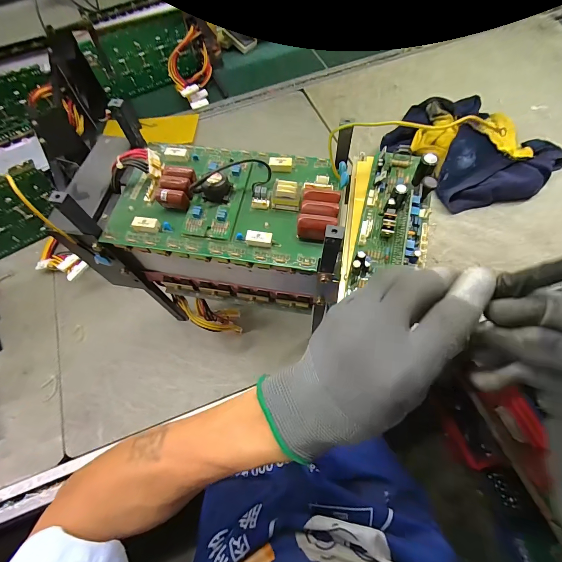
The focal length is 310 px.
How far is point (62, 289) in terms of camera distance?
537 millimetres

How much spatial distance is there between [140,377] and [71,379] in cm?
10.3

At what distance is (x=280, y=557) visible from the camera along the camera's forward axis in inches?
15.78

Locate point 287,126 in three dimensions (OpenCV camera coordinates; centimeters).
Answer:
(1.5, -34.5, 68.9)

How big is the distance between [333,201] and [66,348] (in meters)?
0.473

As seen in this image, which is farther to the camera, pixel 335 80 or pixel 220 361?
pixel 335 80

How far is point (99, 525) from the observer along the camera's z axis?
0.774 ft

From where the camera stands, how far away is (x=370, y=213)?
294mm

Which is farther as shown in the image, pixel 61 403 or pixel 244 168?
pixel 61 403

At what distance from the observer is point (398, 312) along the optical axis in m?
0.169

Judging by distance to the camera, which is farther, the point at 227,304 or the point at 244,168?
the point at 227,304

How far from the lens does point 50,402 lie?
449 mm

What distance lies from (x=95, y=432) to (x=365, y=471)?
0.400 metres

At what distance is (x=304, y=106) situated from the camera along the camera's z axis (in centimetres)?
71.9

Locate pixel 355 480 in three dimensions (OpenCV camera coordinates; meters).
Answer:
(0.113, 0.300, 0.465)

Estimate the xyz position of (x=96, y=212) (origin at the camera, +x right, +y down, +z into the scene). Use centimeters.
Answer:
(-17.7, -6.5, 29.6)

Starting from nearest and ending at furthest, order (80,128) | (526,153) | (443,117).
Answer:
(526,153)
(443,117)
(80,128)

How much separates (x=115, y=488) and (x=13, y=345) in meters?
0.390

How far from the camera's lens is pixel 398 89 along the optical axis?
0.734 metres

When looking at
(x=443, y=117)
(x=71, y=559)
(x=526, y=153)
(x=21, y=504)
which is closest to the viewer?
(x=71, y=559)

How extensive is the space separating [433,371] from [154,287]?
0.338 meters

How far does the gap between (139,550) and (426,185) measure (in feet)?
3.978

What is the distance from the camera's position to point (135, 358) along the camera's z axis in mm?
470
